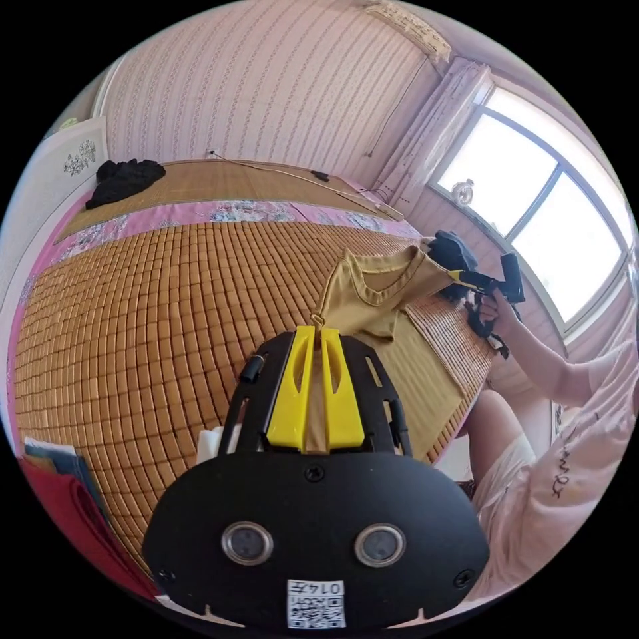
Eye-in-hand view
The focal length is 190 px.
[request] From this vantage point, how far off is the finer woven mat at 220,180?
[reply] About 27.4 inches from the camera.
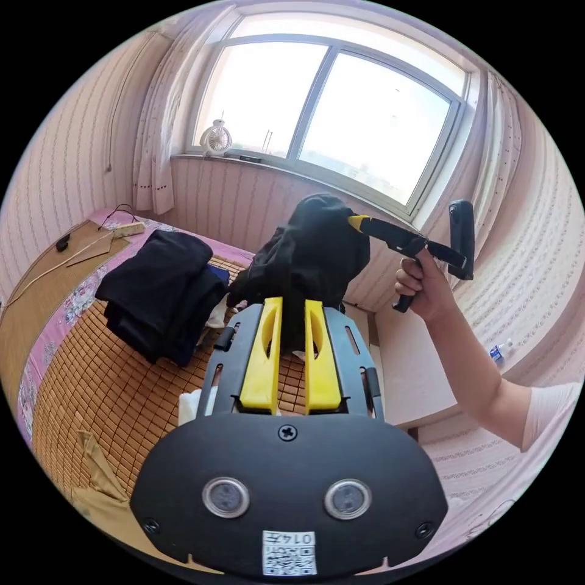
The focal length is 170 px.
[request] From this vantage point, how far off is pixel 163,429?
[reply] About 9.2 inches from the camera.
